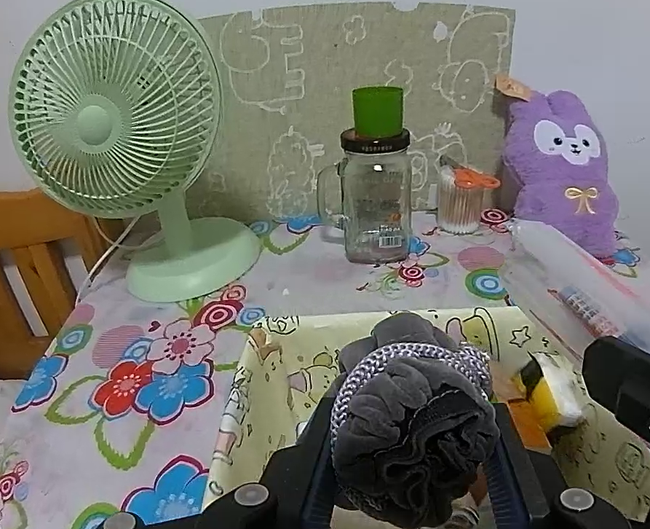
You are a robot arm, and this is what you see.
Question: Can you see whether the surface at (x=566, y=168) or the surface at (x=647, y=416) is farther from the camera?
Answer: Given the surface at (x=566, y=168) and the surface at (x=647, y=416), the farther one from the lens is the surface at (x=566, y=168).

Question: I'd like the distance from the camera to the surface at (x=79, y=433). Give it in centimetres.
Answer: The z-distance from the camera to the surface at (x=79, y=433) is 32.1 centimeters.

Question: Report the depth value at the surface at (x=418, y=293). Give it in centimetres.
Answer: The estimated depth of the surface at (x=418, y=293) from the camera is 44.4 centimeters.

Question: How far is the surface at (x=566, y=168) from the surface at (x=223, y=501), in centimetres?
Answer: Taking depth into account, the surface at (x=566, y=168) and the surface at (x=223, y=501) are 50.5 centimeters apart.

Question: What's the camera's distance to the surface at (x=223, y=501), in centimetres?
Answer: Relative to the camera, the surface at (x=223, y=501) sits at a depth of 7.4 centimeters.

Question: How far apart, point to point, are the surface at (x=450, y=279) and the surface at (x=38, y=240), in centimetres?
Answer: The distance of the surface at (x=450, y=279) from the surface at (x=38, y=240) is about 62.7 centimeters.

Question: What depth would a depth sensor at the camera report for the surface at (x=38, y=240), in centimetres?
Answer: The camera sees the surface at (x=38, y=240) at a depth of 62.2 centimeters.

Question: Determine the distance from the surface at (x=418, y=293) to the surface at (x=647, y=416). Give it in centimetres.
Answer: From the surface at (x=418, y=293) to the surface at (x=647, y=416) it is 36.9 centimeters.

